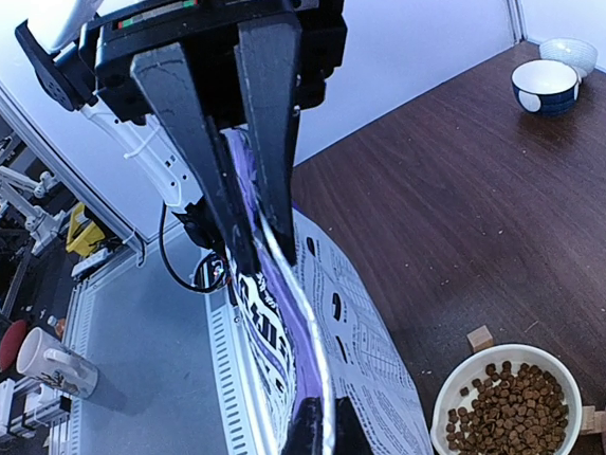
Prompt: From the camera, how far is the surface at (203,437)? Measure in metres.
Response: approx. 0.397 m

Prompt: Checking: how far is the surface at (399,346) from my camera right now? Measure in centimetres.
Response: approx. 37.1 cm

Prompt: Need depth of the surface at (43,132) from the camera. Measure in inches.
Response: approx. 22.0 in

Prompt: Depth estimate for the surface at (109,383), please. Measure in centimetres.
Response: approx. 53.6 cm

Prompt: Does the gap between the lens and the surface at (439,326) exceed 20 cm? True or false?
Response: true

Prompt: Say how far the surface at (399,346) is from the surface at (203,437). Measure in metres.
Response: approx. 0.274 m

